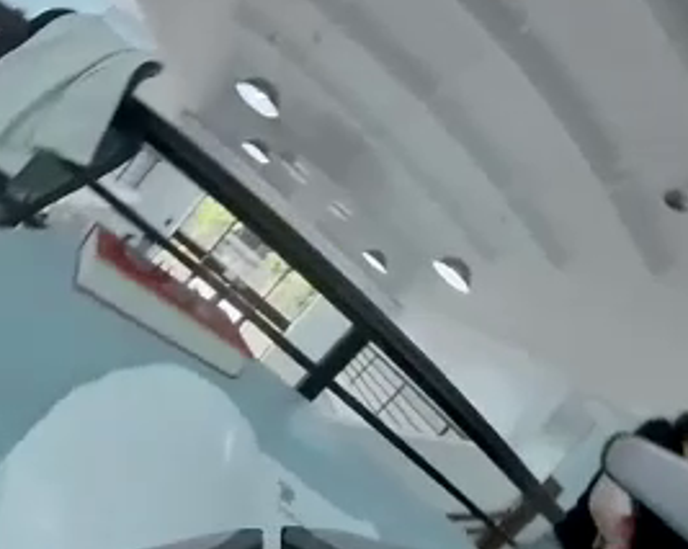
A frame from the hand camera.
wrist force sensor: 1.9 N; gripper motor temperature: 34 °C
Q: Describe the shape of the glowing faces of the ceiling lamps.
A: round
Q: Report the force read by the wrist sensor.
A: The wrist force sensor reads 1.9 N.
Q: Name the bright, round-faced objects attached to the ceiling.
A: ceiling lights
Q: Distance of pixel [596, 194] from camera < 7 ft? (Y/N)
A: N.
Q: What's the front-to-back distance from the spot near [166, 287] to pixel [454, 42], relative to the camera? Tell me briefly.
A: Roughly 10.3 ft.
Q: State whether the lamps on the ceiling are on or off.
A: on
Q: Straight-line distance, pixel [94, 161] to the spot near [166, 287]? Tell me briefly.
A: Close to 1.1 ft.
